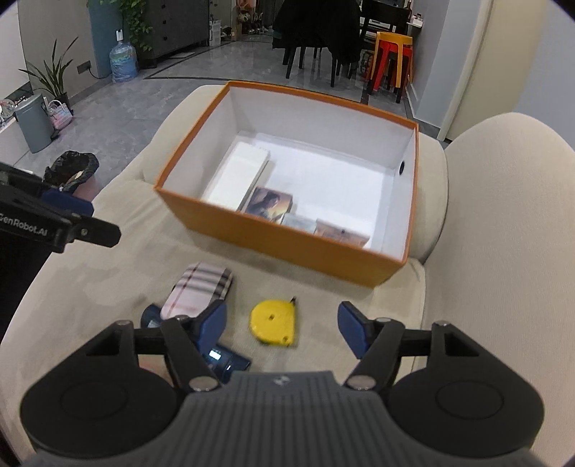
**Question:** camera to point (387, 171) longer than camera to point (177, 41)? Yes or no?
**Answer:** No

**Question:** how far apart point (437, 129) and point (169, 61)
(Unit: m)
**Answer:** 2.774 m

**Question:** At what distance from the camera does point (437, 129) appear? (Unit: m)
**Answer:** 1.502 m

**Question:** closer one? point (169, 61) / point (358, 112)
**Answer:** Point (358, 112)

**Question:** So how far away from us is point (468, 207) in this picture? (Unit: m)
**Answer:** 0.335 m

**Question:** How far does point (312, 260) lie from the point of view of this shot? (Unit: m)
**Answer:** 0.308 m

**Question:** Tell me the distance between point (177, 41) and point (468, 207). (Unit: m)
**Answer:** 3.320 m

